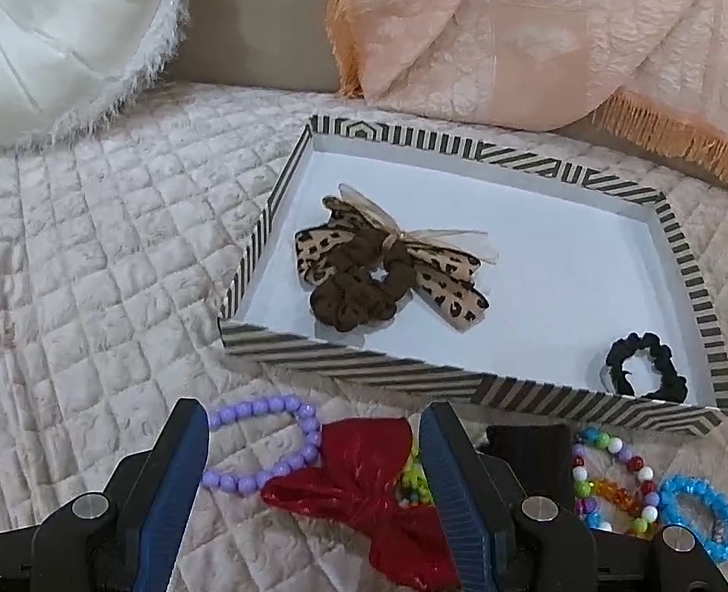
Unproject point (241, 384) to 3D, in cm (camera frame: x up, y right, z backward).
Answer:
(-5.1, -6.9, -27.4)

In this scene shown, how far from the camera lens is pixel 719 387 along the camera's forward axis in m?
0.268

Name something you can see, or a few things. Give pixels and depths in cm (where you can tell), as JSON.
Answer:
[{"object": "striped box", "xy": [310, 353], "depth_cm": 26.3}, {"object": "brown leopard-bow scrunchie", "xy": [367, 285], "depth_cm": 29.6}, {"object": "purple bead bracelet", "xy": [270, 442]}, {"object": "round white cushion", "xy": [37, 11], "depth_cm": 33.5}, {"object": "black scrunchie", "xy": [640, 367], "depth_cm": 30.5}, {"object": "red bow", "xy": [367, 507], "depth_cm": 20.2}]

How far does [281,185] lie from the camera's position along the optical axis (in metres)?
0.341

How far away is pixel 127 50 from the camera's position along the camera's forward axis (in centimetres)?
38.8

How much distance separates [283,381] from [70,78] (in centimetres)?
35.1

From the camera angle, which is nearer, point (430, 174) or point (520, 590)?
point (520, 590)

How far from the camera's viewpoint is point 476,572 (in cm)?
7.2

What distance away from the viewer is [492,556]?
0.070m

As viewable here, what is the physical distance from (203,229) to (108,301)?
93 mm

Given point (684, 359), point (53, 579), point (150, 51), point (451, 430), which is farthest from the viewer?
point (150, 51)

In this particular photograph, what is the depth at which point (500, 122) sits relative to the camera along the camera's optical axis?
0.487 meters

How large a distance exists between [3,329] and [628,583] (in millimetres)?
356

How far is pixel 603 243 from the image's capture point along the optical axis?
38.4 cm

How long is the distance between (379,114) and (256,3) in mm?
195

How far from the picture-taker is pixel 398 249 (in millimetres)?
322

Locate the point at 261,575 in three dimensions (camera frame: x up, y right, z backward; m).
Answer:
(-0.131, -0.045, -0.202)

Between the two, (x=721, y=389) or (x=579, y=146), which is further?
(x=579, y=146)
